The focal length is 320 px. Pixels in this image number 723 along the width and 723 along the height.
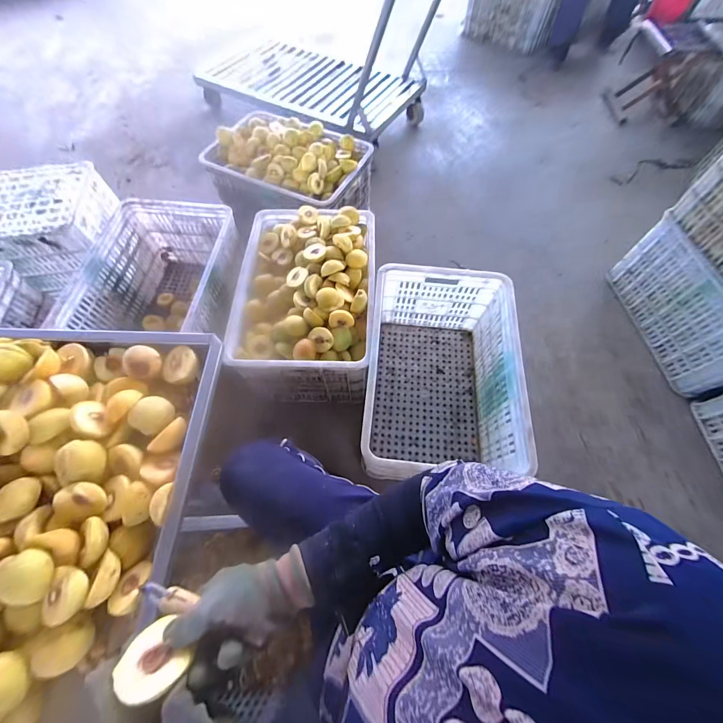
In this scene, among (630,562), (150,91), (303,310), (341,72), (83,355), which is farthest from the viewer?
(150,91)

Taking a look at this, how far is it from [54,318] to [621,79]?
239.6 cm

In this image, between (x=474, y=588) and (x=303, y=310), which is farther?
(x=303, y=310)

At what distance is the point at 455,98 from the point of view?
65.10 inches

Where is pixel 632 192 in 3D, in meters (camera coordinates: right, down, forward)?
(1.078, -0.672, 1.266)

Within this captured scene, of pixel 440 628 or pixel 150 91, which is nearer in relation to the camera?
pixel 440 628

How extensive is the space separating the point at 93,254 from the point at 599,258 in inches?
63.68

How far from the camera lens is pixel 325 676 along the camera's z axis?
0.400 meters

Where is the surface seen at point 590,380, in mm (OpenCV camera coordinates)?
(694, 56, 966)

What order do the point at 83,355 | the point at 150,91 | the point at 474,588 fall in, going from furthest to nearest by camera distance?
the point at 150,91, the point at 83,355, the point at 474,588

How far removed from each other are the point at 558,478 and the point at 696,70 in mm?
1898

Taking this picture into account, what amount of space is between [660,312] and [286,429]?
46.66 inches

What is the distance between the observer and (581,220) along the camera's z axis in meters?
1.225

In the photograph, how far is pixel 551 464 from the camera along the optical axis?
0.913 meters

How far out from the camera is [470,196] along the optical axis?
1383 millimetres

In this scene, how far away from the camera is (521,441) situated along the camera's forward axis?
0.681 metres

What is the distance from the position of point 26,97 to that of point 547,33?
8.876 feet

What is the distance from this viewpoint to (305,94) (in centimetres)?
138.7

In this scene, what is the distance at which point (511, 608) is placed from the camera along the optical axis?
0.183 m

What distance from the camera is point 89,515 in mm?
447

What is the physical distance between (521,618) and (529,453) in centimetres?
54.4

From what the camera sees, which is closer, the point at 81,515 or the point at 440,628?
the point at 440,628

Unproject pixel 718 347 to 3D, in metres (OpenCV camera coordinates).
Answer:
(0.939, -0.038, 0.837)
